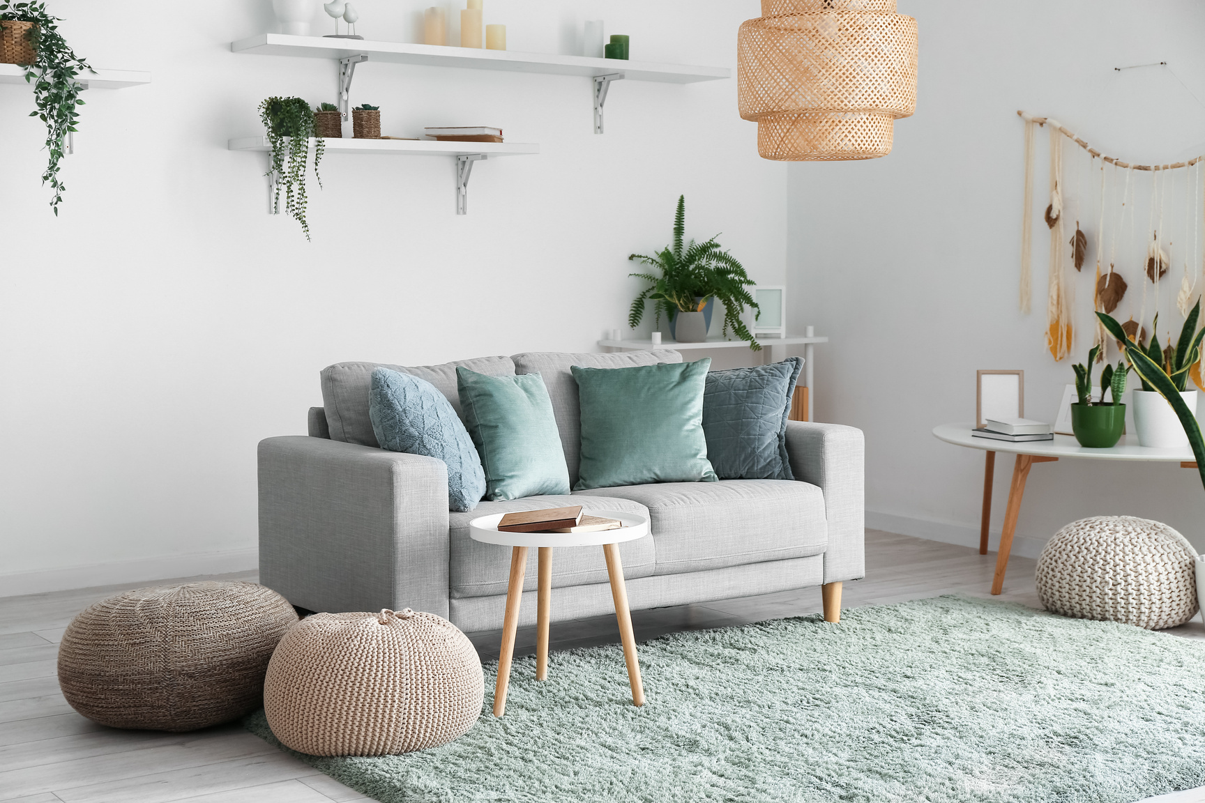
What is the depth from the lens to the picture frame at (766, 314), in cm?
568.8
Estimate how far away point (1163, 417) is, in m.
4.082
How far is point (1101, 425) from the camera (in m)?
4.090
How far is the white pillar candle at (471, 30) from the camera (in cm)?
492.2
